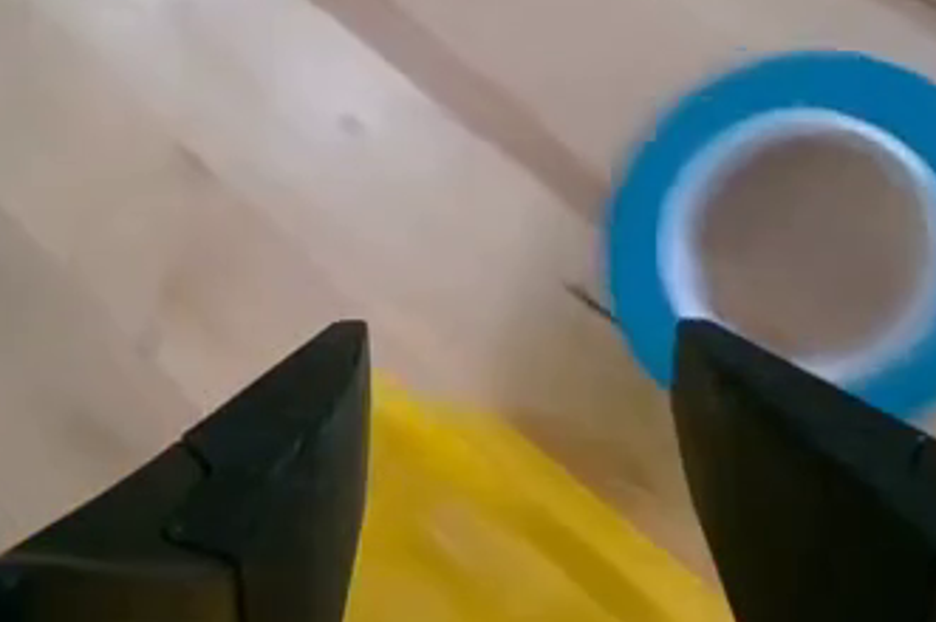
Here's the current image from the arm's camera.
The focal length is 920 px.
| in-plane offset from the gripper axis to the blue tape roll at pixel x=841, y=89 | right 5.3 cm, up 2.1 cm |
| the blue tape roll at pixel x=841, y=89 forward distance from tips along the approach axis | 4.8 cm |
